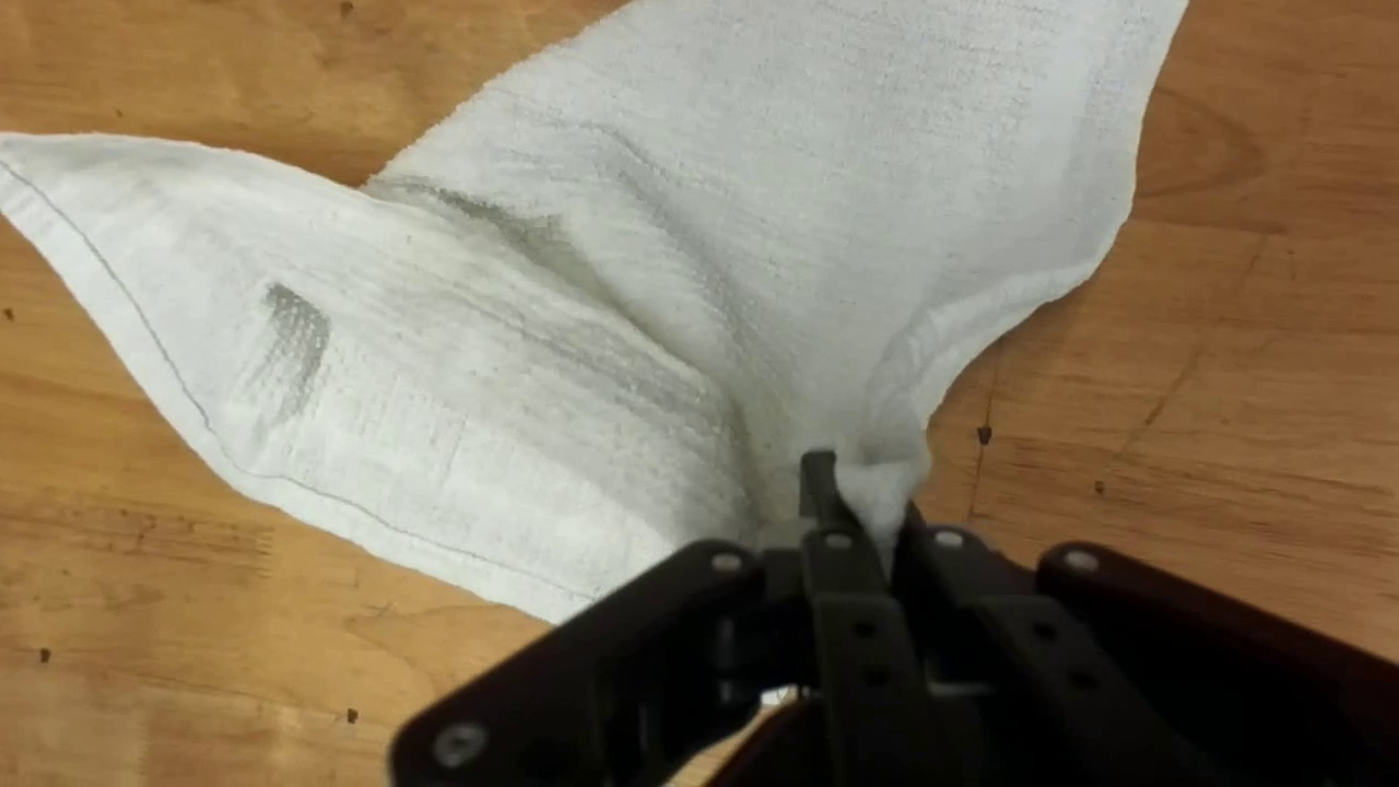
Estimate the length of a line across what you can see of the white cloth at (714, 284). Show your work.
True size ≈ 34.7 cm
Opposite edges: (155, 403), (1129, 196)
Apparent size = √((1129 − 155)² + (403 − 196)²) = 996 px
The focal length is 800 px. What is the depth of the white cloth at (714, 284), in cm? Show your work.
Depth = focal length × true size / apparent size = 800 × 34.7 / 996 = 27.9 cm
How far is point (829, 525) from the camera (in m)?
0.13
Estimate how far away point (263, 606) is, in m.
0.32
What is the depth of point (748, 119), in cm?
26.7
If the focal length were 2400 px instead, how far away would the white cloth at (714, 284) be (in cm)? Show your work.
Depth = focal length × true size / apparent size = 2400 × 34.7 / 996 = 83.6 cm
